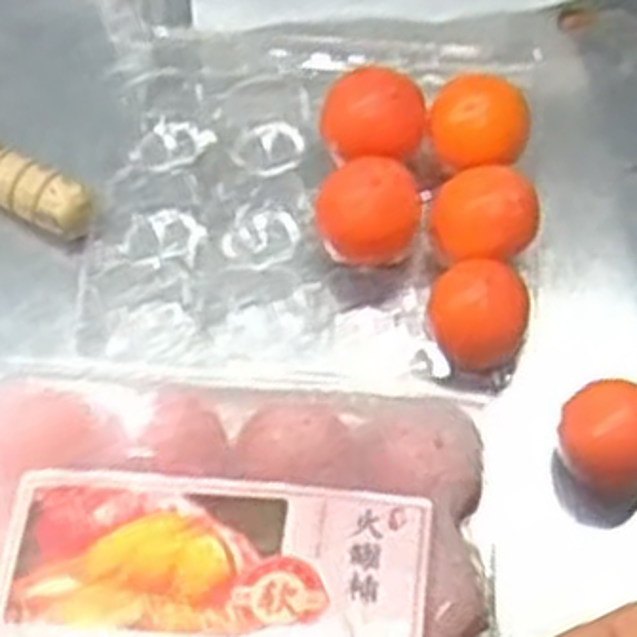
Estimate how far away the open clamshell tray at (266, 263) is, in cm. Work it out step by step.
Endpoints: (97, 241), (529, 241)
Real size ≈ 18.8 cm
Size in pixels = 529 - 97 = 432 px
Focal length ≈ 1400 px
Distance from the camera = focal length × real size / size in pixels = 1400 × 18.8 / 432 = 60.9 cm
